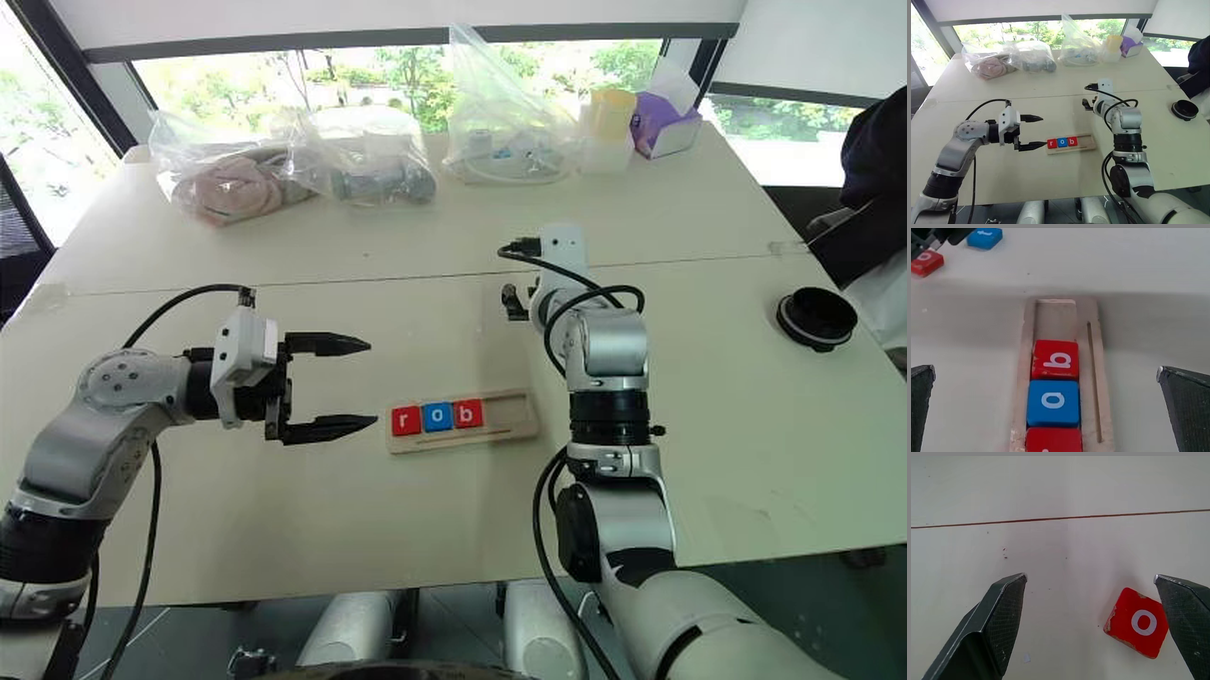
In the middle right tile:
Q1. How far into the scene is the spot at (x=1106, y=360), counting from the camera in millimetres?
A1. Approximately 239 mm.

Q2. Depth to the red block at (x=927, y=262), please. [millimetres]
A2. Approximately 307 mm.

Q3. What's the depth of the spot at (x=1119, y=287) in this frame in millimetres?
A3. Approximately 303 mm.

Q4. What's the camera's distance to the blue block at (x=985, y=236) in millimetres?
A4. Approximately 346 mm.

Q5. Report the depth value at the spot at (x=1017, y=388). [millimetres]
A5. Approximately 213 mm.

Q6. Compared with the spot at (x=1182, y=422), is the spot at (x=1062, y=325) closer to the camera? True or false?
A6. False.

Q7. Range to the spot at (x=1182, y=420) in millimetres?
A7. Approximately 92 mm.

